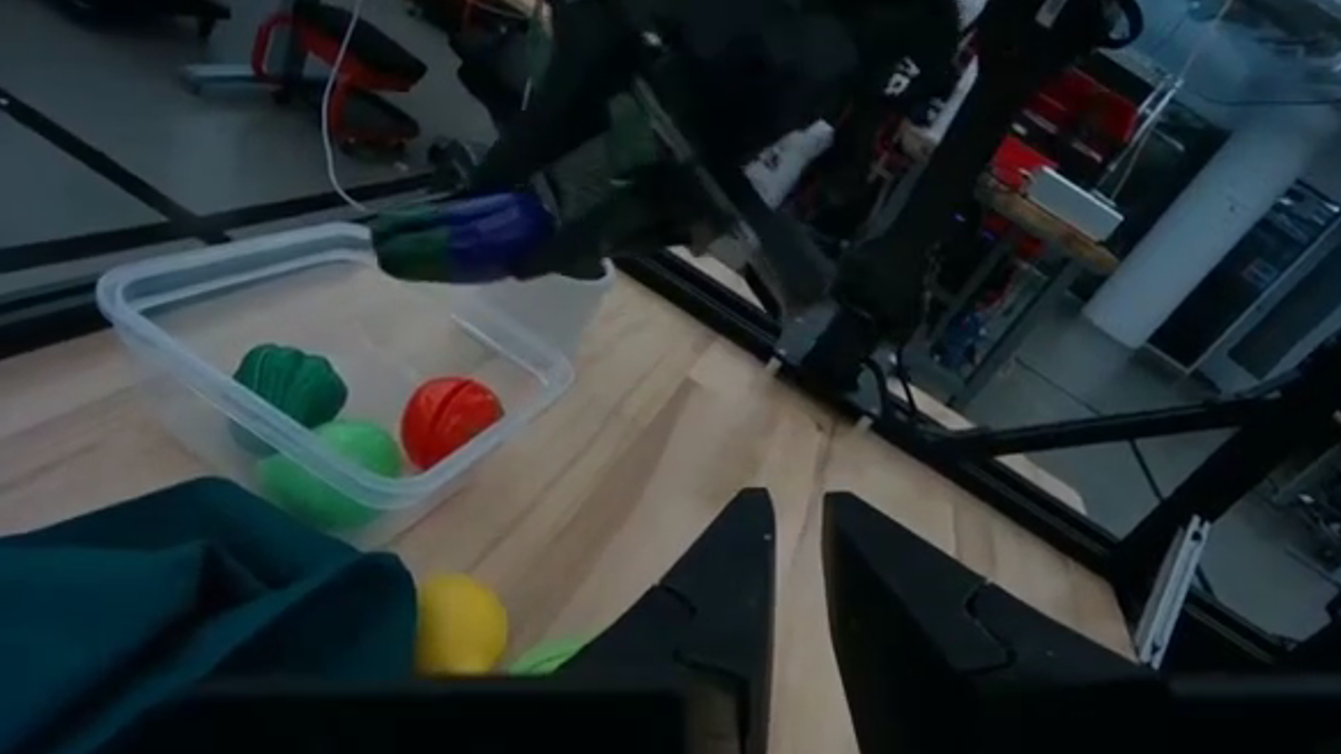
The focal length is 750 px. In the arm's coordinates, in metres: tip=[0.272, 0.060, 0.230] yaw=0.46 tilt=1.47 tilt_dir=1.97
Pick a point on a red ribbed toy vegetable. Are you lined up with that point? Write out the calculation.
Red ribbed toy vegetable: at (447, 414)
Going straight down, the gripper lands: below the image
Offset right in the image ≈ -0.084 m
Offset up in the image ≈ 0.250 m
Image right, in the arm's axes = (cos(yaw), sin(yaw)) = (cos(0.46), sin(0.46)) = (0.896, 0.444)
Image up, in the arm's axes = (-sin(yaw), cos(yaw)) = (-0.444, 0.896)
Move = offset right × image right + offset up × image up = -0.084 × (0.896, 0.444) + 0.250 × (-0.444, 0.896) = (-0.186, 0.187) m
Goal = tip + move = (0.272, 0.060) + (-0.186, 0.187) = (0.086, 0.247) m
Distance to move = √((-0.186)² + 0.187²) = 0.264 m
Lined up (within 0.02 m)? 0.264 ≥ 0.02, so no
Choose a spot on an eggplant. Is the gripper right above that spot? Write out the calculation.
Eggplant: at (470, 237)
Going straight down, the gripper lands: below the image
Offset right in the image ≈ -0.091 m
Offset up in the image ≈ 0.178 m
Image right, in the arm's axes = (cos(yaw), sin(yaw)) = (cos(0.46), sin(0.46)) = (0.896, 0.444)
Image up, in the arm's axes = (-sin(yaw), cos(yaw)) = (-0.444, 0.896)
Move = offset right × image right + offset up × image up = -0.091 × (0.896, 0.444) + 0.178 × (-0.444, 0.896) = (-0.161, 0.119) m
Goal = tip + move = (0.272, 0.060) + (-0.161, 0.119) = (0.111, 0.179) m
Distance to move = √((-0.161)² + 0.119²) = 0.200 m
Lined up (within 0.02 m)? 0.200 ≥ 0.02, so no
